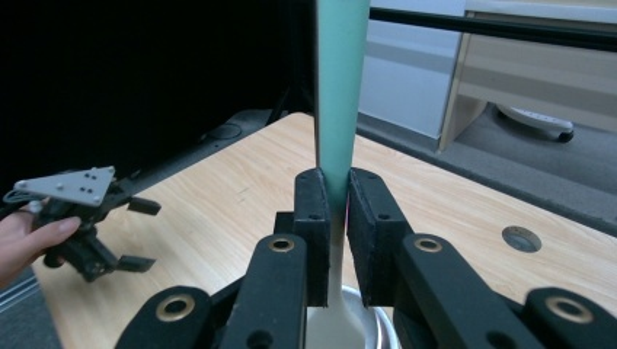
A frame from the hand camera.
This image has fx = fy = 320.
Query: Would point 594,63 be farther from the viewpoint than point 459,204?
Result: yep
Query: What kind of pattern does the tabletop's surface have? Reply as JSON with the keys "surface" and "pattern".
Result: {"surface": "tabletop", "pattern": "wood grain"}
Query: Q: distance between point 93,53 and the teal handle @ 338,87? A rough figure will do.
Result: 59 inches
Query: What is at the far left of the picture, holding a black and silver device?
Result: It is a person's hand.
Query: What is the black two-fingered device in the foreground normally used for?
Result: It is a gripper, used for grasping and holding objects.
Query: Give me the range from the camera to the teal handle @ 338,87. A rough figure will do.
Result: 3 inches
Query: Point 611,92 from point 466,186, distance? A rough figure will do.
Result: 41 inches
